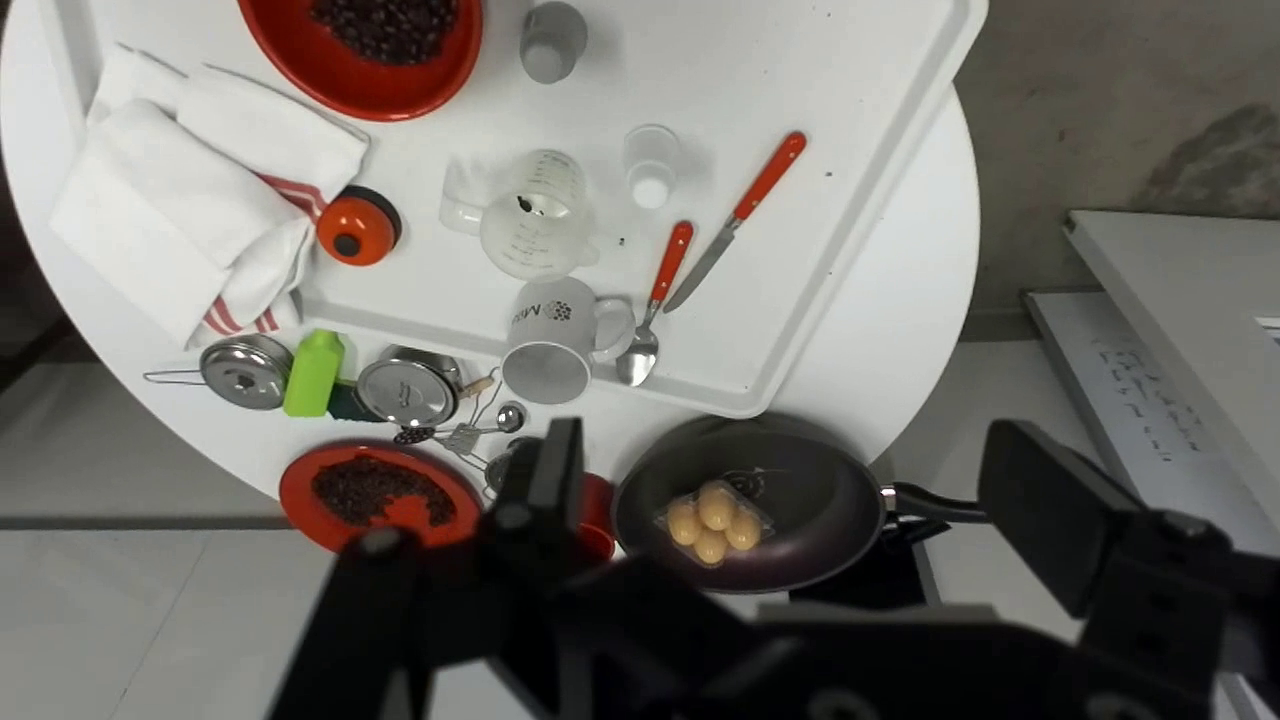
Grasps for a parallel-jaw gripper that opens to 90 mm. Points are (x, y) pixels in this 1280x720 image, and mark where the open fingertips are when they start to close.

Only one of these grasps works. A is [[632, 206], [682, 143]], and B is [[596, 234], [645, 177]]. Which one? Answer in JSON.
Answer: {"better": "A", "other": "finger_hits_object"}

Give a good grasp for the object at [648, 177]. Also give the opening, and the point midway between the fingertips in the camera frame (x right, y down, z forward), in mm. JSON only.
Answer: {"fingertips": [[616, 137], [685, 203]], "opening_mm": 78, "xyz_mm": [11, -147, 571]}

